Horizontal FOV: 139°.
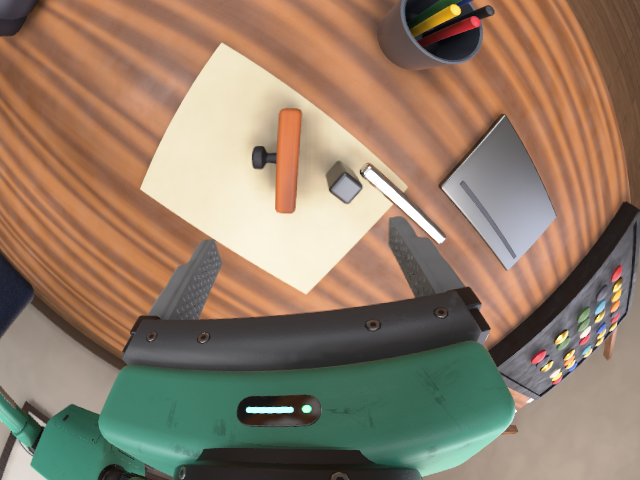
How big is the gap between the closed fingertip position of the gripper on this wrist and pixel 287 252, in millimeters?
235

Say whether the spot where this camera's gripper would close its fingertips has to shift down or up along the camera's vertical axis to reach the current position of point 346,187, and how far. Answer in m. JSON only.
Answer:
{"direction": "up", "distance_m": 0.058}

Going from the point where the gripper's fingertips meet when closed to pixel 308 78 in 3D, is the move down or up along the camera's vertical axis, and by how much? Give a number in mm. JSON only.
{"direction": "up", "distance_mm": 198}

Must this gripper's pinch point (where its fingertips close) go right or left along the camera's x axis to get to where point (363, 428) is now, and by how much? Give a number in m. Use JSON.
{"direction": "right", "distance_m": 0.021}

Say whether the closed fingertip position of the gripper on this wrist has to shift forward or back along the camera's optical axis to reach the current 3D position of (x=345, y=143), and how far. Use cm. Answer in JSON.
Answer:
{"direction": "forward", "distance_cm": 15.8}

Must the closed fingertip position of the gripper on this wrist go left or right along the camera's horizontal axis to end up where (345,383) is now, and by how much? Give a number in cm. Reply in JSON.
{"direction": "right", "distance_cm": 1.8}

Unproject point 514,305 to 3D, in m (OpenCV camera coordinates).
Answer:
(0.468, 0.158, 0.502)

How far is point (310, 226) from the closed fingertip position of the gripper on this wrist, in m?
0.214

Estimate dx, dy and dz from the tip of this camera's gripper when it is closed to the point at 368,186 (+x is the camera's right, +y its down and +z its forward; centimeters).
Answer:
(7.8, -7.4, 18.8)

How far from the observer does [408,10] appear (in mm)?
224

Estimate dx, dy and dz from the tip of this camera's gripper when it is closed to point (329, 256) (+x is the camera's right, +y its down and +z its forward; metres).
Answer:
(0.026, 0.024, 0.239)

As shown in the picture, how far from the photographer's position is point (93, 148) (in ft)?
0.959

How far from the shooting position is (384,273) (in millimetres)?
427

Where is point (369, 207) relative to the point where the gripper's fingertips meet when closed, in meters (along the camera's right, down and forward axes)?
(0.082, -0.047, 0.203)

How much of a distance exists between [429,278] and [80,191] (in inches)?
20.67

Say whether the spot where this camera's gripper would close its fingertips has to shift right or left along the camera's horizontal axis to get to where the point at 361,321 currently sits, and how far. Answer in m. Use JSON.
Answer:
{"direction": "right", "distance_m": 0.024}

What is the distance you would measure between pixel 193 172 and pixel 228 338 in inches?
12.55

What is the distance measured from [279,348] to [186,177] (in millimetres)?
336

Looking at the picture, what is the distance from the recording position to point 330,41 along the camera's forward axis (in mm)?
257

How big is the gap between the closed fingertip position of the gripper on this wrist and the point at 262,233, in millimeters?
226
